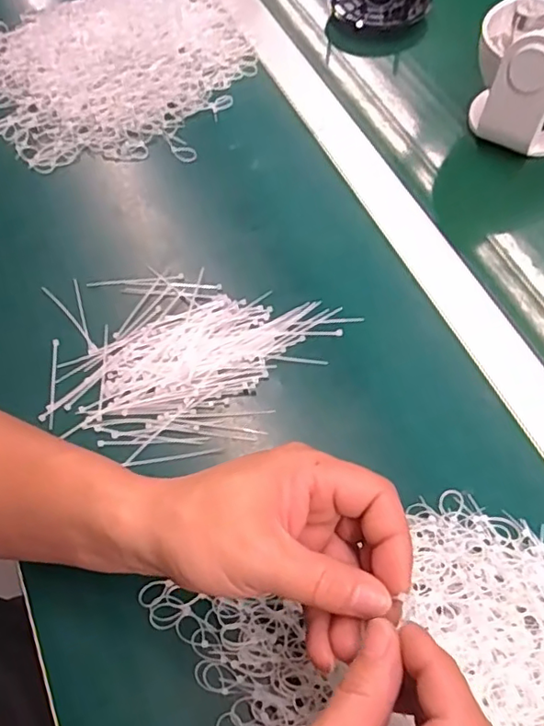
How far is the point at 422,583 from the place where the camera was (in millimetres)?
316

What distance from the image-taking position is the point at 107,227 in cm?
50.8

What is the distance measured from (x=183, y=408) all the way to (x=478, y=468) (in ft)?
0.673

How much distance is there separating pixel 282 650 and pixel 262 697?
28mm

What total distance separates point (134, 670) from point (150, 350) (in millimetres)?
226

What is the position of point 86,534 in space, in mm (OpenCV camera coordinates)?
(-93, 86, 267)

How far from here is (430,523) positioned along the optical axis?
34.9 centimetres

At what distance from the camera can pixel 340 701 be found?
20.8cm

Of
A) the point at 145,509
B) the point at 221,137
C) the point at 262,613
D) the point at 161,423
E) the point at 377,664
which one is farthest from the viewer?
the point at 221,137

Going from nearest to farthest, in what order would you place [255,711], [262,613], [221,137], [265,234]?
[255,711] < [262,613] < [265,234] < [221,137]

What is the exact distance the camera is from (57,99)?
595mm

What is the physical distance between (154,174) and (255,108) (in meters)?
0.122

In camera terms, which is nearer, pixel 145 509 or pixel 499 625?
pixel 145 509

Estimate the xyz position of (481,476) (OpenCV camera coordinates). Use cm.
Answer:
(13.7, 7.8, 38.0)

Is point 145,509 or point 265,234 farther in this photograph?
point 265,234

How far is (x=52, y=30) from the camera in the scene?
64.7cm

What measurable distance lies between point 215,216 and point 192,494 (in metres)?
0.320

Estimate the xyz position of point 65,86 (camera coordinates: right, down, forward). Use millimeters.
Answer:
(-205, -261, 602)

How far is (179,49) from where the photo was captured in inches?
24.79

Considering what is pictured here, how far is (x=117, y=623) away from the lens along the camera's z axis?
322 mm

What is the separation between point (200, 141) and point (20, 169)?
171 mm

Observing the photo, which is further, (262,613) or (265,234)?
(265,234)

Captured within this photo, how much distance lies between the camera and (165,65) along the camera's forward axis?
2.021ft
